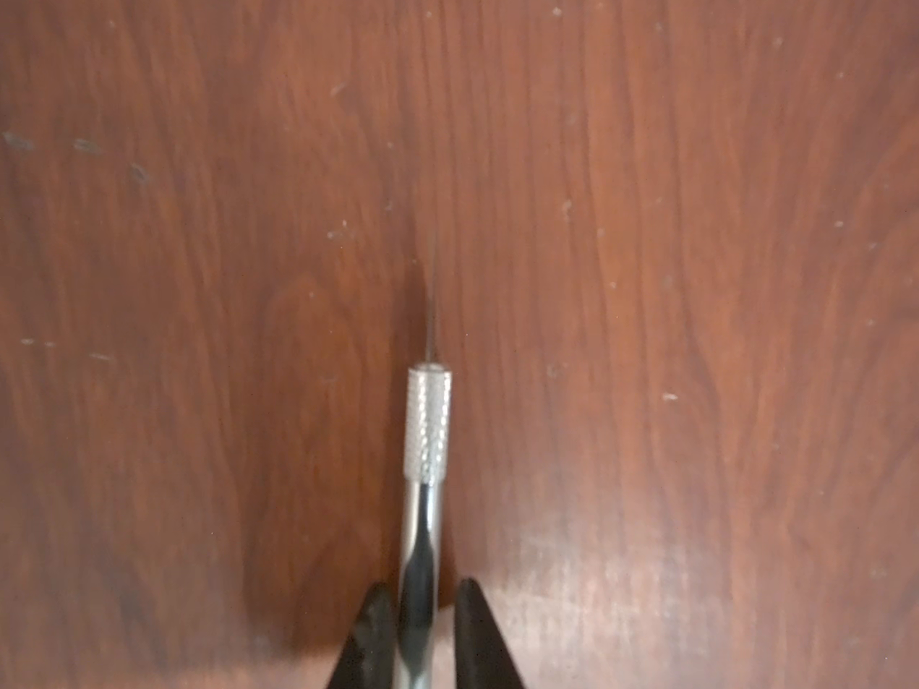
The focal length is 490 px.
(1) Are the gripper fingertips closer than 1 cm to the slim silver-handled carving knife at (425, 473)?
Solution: No
